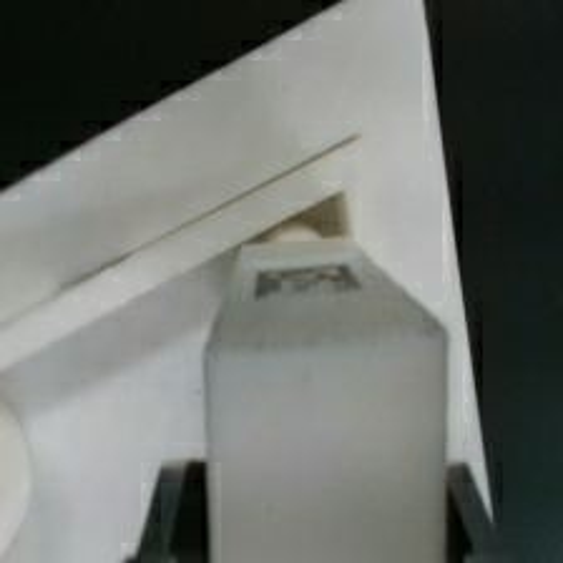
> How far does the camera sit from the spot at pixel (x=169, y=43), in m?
0.134
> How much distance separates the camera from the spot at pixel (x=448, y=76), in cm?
13.0
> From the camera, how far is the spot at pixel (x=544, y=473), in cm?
14.3
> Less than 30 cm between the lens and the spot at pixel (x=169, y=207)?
Yep
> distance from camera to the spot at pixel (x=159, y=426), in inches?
5.8
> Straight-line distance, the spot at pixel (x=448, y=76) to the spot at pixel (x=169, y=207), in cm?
9.2
